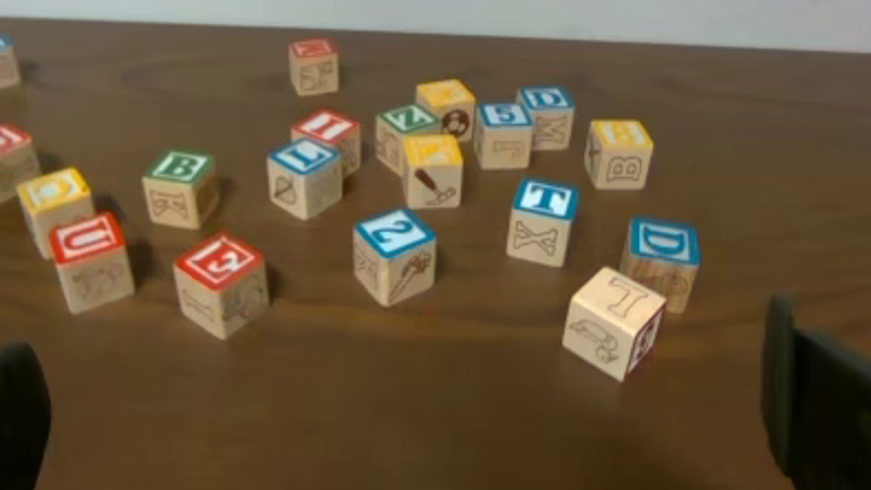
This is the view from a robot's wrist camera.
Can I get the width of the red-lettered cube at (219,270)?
4.3 cm
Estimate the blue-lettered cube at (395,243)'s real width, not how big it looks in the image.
4.1 cm
